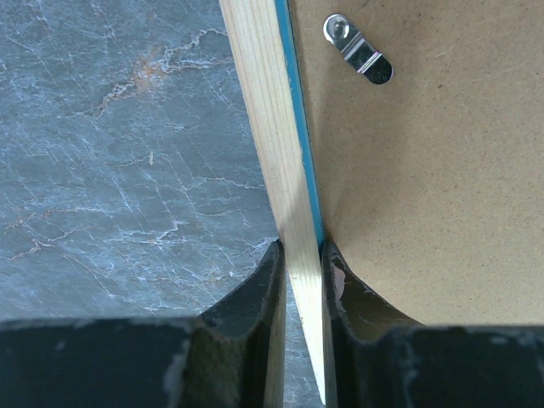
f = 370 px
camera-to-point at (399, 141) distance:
12 cm
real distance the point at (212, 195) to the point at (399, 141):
8 cm
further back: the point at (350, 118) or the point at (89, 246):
the point at (89, 246)
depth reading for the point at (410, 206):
13 cm
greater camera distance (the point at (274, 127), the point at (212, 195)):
the point at (212, 195)
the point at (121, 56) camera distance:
14 cm
